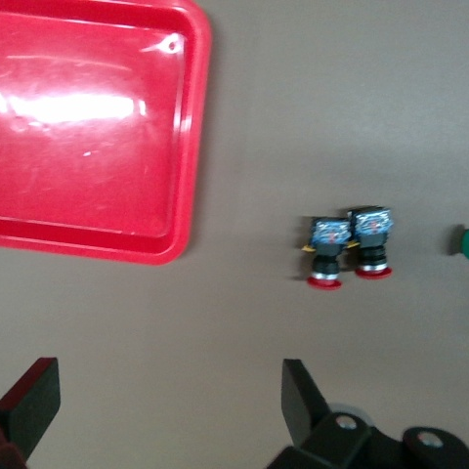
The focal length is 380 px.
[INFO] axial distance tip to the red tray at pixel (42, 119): 10 inches
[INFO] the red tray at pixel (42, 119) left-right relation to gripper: Left
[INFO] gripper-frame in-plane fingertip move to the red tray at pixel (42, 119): Left by 6 inches, then up by 7 inches
